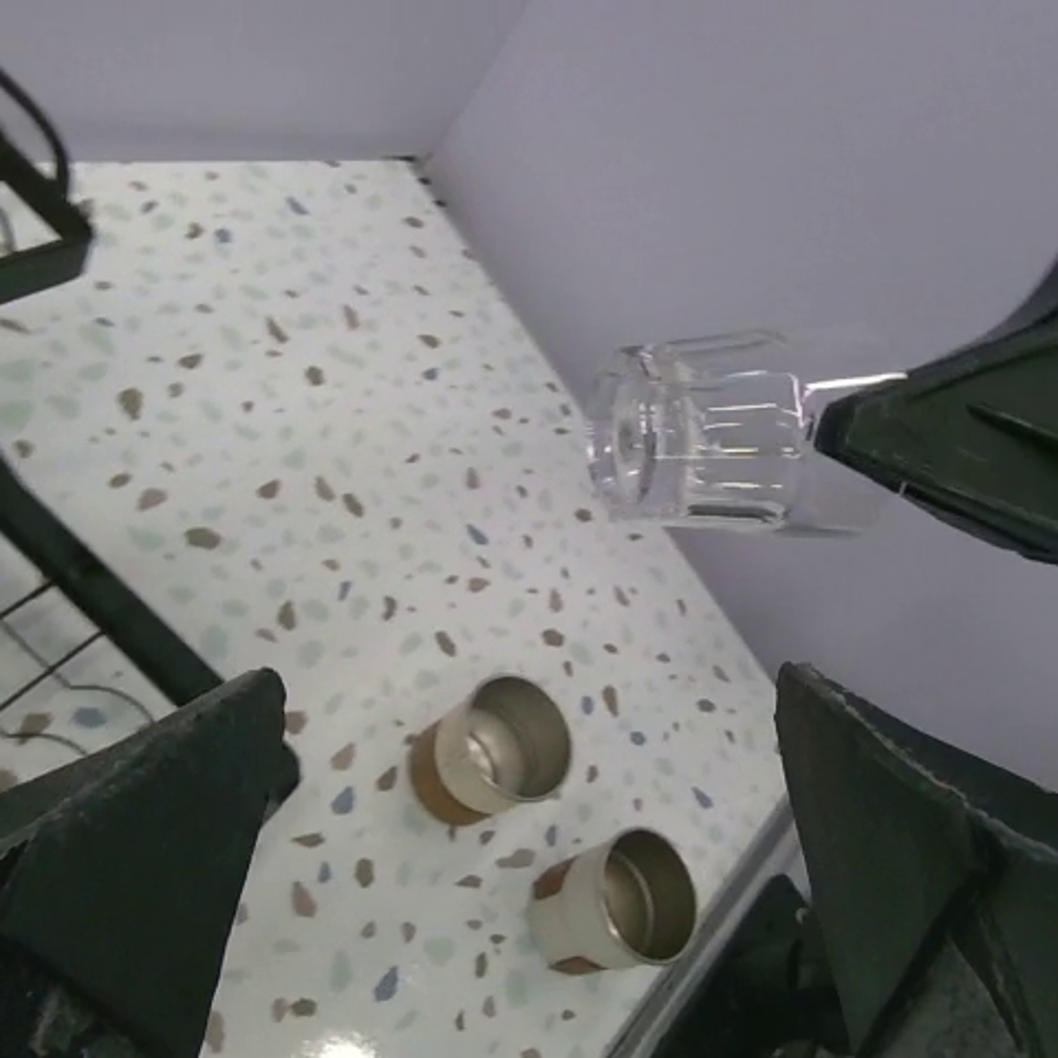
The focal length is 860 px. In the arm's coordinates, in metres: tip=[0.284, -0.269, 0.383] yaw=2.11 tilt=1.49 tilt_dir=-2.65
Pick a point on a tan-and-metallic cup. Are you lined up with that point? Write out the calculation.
Tan-and-metallic cup: at (488, 728)
Where the gripper would land if lowered straight down: (94, 979)
Offset right in the image ≈ 0.188 m
Offset up in the image ≈ 0.165 m
Image right, in the arm's axes = (cos(yaw), sin(yaw)) = (cos(2.11), sin(2.11)) = (-0.513, 0.858)
Image up, in the arm's axes = (-sin(yaw), cos(yaw)) = (-0.858, -0.513)
Move = offset right · image right + offset up · image up = 0.188 · (-0.513, 0.858) + 0.165 · (-0.858, -0.513) = (-0.238, 0.077) m
Target = tip + move = (0.284, -0.269) + (-0.238, 0.077) = (0.046, -0.192) m
Length of the move = √((-0.238)² + 0.077²) = 0.250 m
Lined up (within 0.02 m)? 0.250 ≥ 0.02, so no
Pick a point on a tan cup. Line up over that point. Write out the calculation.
Tan cup: at (611, 909)
Where the gripper would land if lowered straight down: (94, 979)
Offset right in the image ≈ 0.275 m
Offset up in the image ≈ 0.060 m
Image right, in the arm's axes = (cos(yaw), sin(yaw)) = (cos(2.11), sin(2.11)) = (-0.513, 0.858)
Image up, in the arm's axes = (-sin(yaw), cos(yaw)) = (-0.858, -0.513)
Move = offset right · image right + offset up · image up = 0.275 · (-0.513, 0.858) + 0.060 · (-0.858, -0.513) = (-0.193, 0.205) m
Target = tip + move = (0.284, -0.269) + (-0.193, 0.205) = (0.091, -0.064) m
Length of the move = √((-0.193)² + 0.205²) = 0.282 m
Lined up before moving (within 0.02 m)? 0.282 ≥ 0.02, so no
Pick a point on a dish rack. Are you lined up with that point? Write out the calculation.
Dish rack: at (14, 660)
Where the gripper would land if lowered straight down: (94, 979)
Offset right in the image ≈ -0.081 m
Offset up in the image ≈ 0.139 m
Image right, in the arm's axes = (cos(yaw), sin(yaw)) = (cos(2.11), sin(2.11)) = (-0.513, 0.858)
Image up, in the arm's axes = (-sin(yaw), cos(yaw)) = (-0.858, -0.513)
Move = offset right · image right + offset up · image up = -0.081 · (-0.513, 0.858) + 0.139 · (-0.858, -0.513) = (-0.078, -0.141) m
Target = tip + move = (0.284, -0.269) + (-0.078, -0.141) = (0.206, -0.410) m
Length of the move = √((-0.078)² + (-0.141)²) = 0.161 m
Lined up (within 0.02 m)? 0.161 ≥ 0.02, so no
